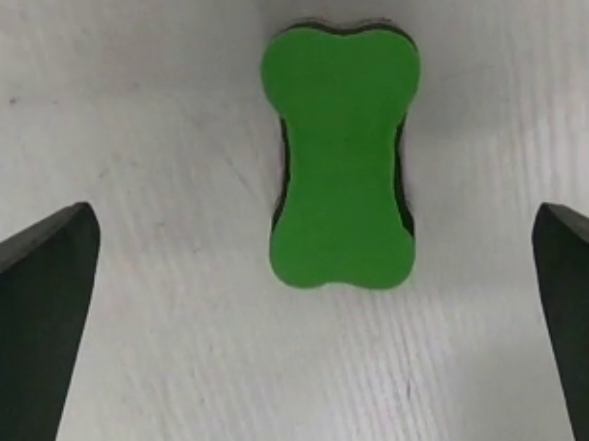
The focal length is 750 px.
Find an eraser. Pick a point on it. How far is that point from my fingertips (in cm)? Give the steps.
Where the fingertips would meet: at (308, 219), depth: about 14.9 cm
Eraser: at (341, 156), depth: about 20.0 cm
Ahead = object depth - fingertip depth = 20.0 - 14.9 = 5.1 cm
Right of the fingertips: about 0.8 cm
Down from the fingertips: about -1.1 cm
Total distance = sqrt(ahead^2 + right^2 + down^2) = sqrt(5.1^2 + 0.8^2 + (-1.1)^2) = 5.3 cm
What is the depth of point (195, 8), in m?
0.198
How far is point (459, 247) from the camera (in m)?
0.214
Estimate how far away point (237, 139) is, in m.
0.209
